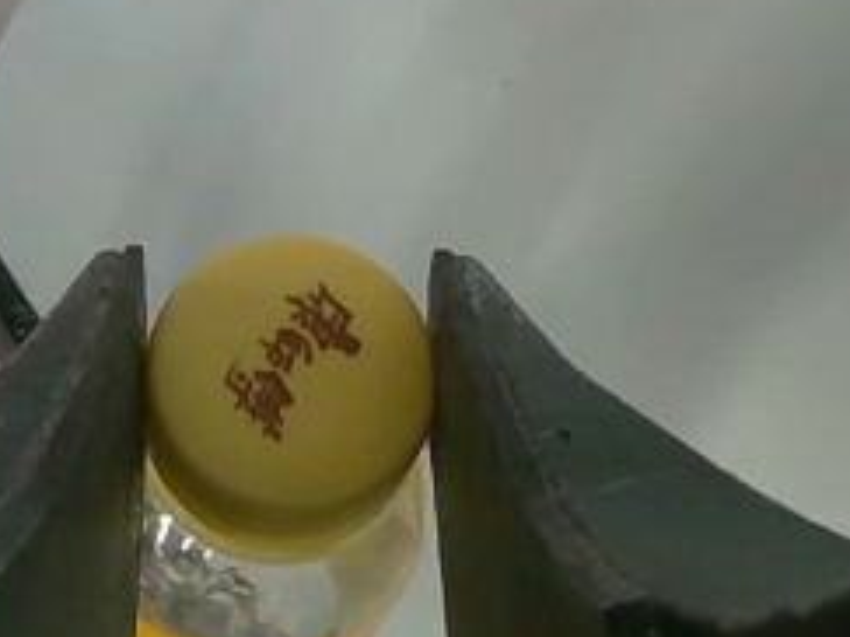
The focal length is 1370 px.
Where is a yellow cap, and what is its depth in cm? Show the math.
Pixel: (285, 344)
Edge pixels: (290, 236), (290, 554)
Apparent span = 554 - 236 = 318 px
Physical span: about 3.1 cm
Depth = focal length * physical span / apparent span = 1370 * 3.1 / 318 = 13.4 cm
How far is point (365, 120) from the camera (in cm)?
52.6
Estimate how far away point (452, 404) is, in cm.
12.3
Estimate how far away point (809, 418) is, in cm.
37.3
